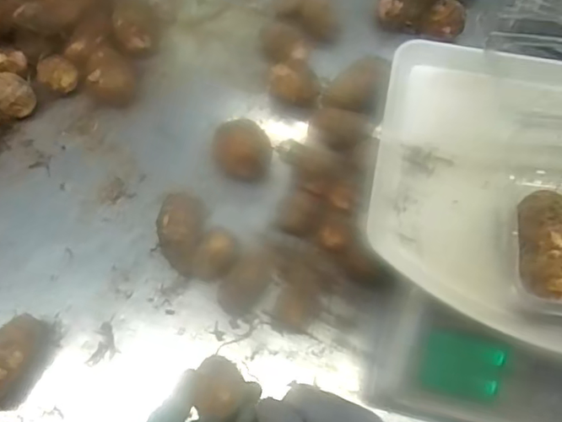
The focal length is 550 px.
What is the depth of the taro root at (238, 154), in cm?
54.7
